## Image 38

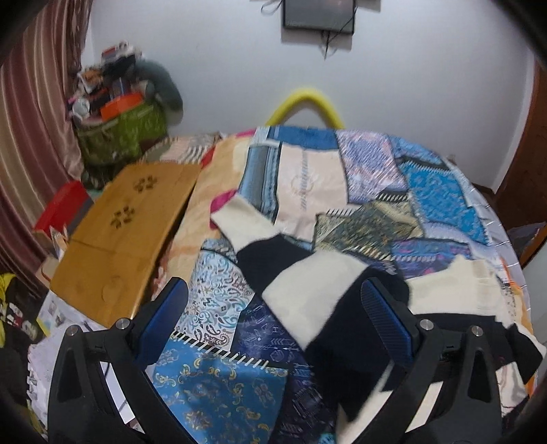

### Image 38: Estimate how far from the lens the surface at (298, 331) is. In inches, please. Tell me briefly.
Roughly 8.4 in.

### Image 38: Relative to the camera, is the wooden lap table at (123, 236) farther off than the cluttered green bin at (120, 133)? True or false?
False.

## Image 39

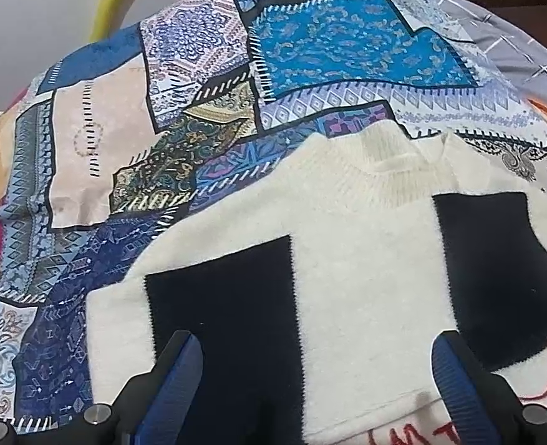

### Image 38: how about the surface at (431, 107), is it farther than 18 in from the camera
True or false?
True.

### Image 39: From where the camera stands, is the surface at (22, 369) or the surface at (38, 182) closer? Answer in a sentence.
The surface at (22, 369) is in front.

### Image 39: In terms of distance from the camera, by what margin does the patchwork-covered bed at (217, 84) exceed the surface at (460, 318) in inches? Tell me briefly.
10.2 in more distance.

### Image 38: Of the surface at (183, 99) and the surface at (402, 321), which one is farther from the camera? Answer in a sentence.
The surface at (183, 99) sits farther back.

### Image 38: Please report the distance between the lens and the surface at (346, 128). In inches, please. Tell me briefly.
Approximately 49.9 in.

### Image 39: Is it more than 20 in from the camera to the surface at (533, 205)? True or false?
False.

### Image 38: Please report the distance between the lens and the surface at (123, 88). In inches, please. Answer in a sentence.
The camera is 31.9 in from the surface at (123, 88).

